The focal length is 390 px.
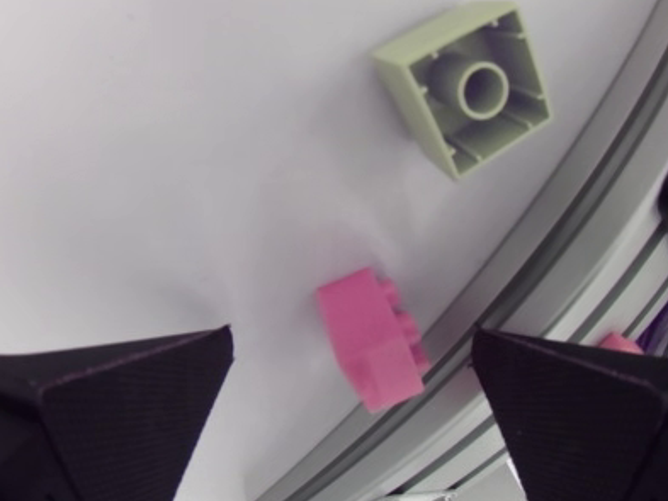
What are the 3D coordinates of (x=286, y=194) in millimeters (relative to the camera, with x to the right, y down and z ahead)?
(-13, -15, 101)

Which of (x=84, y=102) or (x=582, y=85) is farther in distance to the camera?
(x=582, y=85)

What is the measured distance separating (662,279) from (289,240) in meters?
0.14

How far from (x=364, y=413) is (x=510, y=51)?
14.9 centimetres

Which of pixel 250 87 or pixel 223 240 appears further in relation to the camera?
pixel 223 240

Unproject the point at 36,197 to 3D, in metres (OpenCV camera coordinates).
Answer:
(-0.083, -0.014, 0.083)

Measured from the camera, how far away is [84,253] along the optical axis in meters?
0.10

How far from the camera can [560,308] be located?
0.10 m

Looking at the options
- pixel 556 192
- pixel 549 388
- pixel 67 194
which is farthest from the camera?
pixel 556 192

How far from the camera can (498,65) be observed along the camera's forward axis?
0.08 m

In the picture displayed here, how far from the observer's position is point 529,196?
0.12 m

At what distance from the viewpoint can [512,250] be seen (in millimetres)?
124

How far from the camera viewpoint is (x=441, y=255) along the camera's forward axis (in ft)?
0.41

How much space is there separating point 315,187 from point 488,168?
54mm

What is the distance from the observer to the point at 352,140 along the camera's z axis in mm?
97

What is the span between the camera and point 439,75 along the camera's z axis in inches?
3.07

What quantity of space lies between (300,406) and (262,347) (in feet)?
0.14

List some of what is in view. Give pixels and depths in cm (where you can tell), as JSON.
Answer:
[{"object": "pink brick", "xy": [371, 338], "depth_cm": 9.9}, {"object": "pale green brick", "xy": [466, 87]}]
